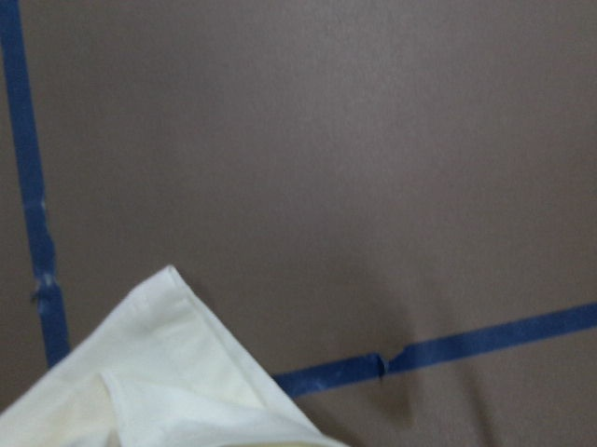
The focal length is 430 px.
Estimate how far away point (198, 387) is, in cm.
16.6
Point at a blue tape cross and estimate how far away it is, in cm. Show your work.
Position in the image: (50, 307)
Opposite edges: (19, 184), (43, 180)
Size in the image = √((43 - 19)² + (184 - 180)²) = 24 px
Real size ≈ 1.0 cm
Depth = focal length × real size / size in the image = 430 × 1.0 / 24 = 17.9 cm
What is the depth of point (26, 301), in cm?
17.4
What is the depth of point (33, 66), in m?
0.188
